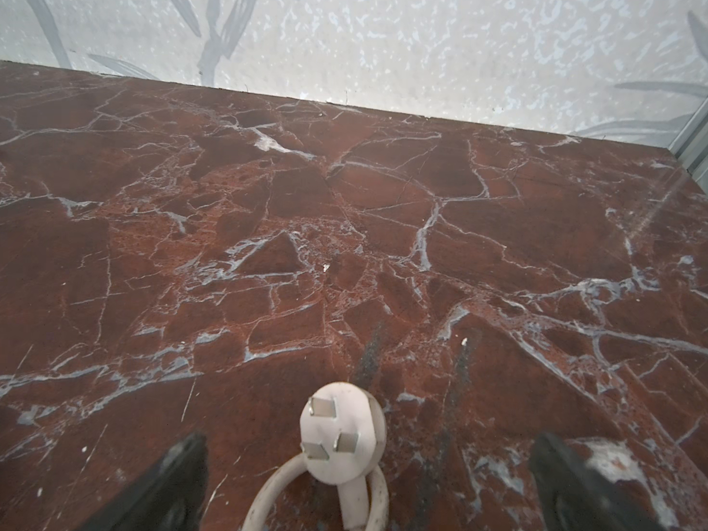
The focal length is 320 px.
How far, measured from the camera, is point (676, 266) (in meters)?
0.243

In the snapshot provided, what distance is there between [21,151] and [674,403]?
53.0cm

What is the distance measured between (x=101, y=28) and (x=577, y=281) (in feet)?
1.948

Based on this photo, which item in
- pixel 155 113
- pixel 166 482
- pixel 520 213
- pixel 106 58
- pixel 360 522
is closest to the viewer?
pixel 166 482

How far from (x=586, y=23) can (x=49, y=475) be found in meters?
0.527

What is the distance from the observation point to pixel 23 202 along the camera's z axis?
0.264 m

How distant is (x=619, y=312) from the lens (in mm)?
215

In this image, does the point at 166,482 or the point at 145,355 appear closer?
the point at 166,482

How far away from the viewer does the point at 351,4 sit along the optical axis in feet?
1.165

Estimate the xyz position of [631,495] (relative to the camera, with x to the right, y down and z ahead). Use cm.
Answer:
(13.1, 10.1, 15.0)

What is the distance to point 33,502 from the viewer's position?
0.474 ft

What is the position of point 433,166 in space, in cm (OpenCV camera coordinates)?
(7.8, -9.1, 31.6)

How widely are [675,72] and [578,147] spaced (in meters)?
0.124

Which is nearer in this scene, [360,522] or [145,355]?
[360,522]

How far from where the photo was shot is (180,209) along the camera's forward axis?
264 mm

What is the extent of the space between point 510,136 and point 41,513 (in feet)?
1.450

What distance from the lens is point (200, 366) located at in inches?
7.25

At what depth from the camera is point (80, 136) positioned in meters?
0.325

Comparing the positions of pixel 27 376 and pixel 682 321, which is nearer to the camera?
pixel 27 376

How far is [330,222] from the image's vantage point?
26.1 centimetres

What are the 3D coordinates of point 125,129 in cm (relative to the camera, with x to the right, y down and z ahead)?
(-23.1, -12.9, 33.7)

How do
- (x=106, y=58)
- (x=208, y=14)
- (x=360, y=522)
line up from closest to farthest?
(x=360, y=522)
(x=208, y=14)
(x=106, y=58)

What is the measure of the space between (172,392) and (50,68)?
482 millimetres
